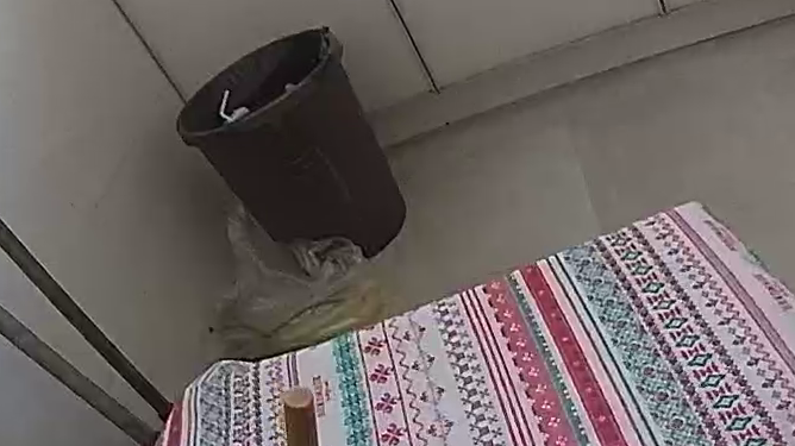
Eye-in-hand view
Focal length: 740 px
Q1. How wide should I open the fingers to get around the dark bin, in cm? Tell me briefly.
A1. Approximately 21.6 centimetres.

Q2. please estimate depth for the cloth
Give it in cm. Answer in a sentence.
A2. It's 40.2 centimetres away.

